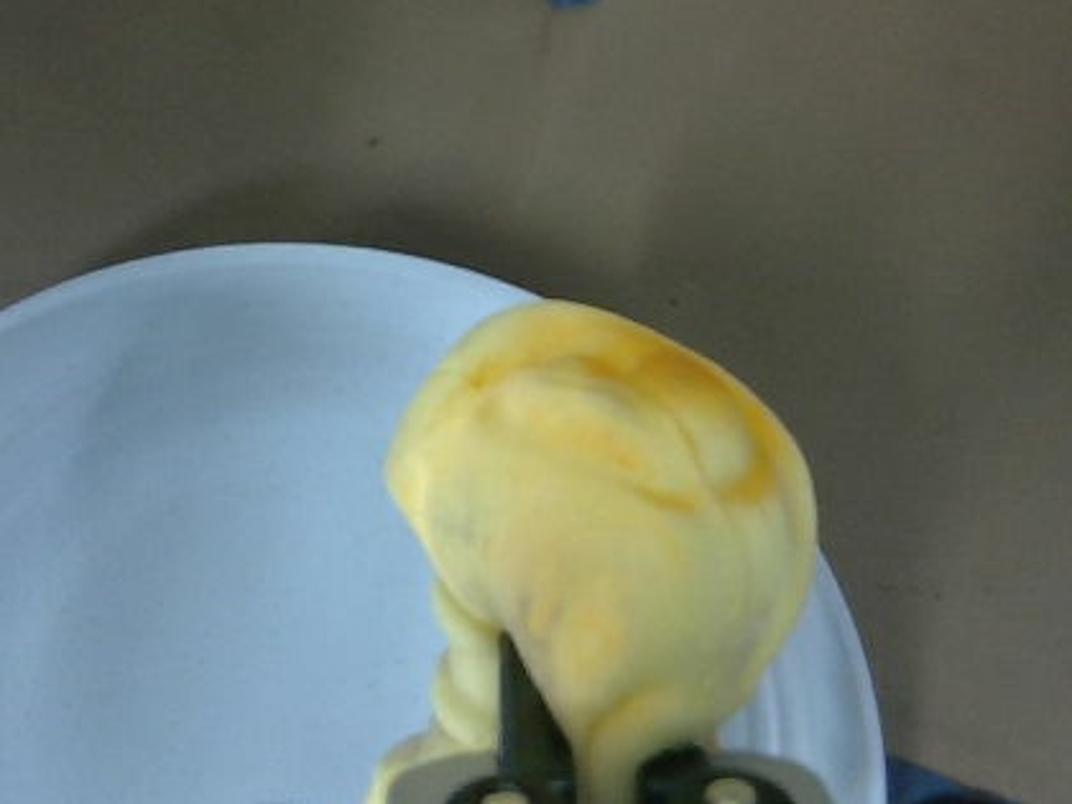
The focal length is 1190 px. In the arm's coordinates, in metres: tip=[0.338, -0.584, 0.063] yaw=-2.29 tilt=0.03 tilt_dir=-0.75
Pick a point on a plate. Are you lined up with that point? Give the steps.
Plate: pixel (85, 608)
Where the gripper would land: (582, 702)
Offset right in the picture ≈ -0.090 m
Offset up in the picture ≈ -0.008 m (measured in the arm's xy plane; from this camera angle, the point appears above the landing spot)
Picture right, in the arm's axes = (cos(yaw), sin(yaw)) = (cos(-2.29), sin(-2.29)) = (-0.659, -0.752)
Picture up, in the arm's axes = (-sin(yaw), cos(yaw)) = (0.752, -0.659)
Move = offset right · picture right + offset up · picture up = -0.090 · (-0.659, -0.752) + (-0.008) · (0.752, -0.659) = (0.053, 0.073) m
New position = tip + move = (0.338, -0.584) + (0.053, 0.073) = (0.391, -0.511) m
Length of the move = √(0.053² + 0.073²) = 0.090 m
Lined up (within 0.02 m)? 0.090 ≥ 0.02, so no
